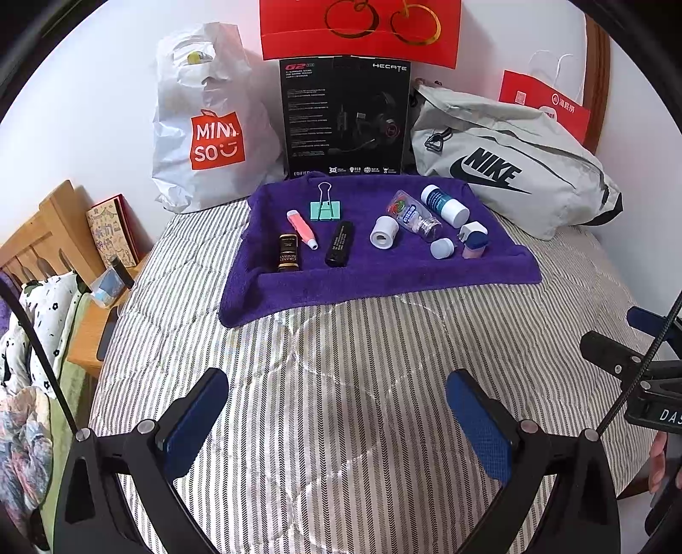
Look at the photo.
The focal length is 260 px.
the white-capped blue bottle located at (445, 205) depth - 33.7 cm
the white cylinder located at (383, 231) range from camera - 29.9 cm
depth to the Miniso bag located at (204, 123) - 28.0 cm
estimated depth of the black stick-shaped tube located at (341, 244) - 30.6 cm
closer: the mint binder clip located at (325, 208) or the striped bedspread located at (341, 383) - the striped bedspread
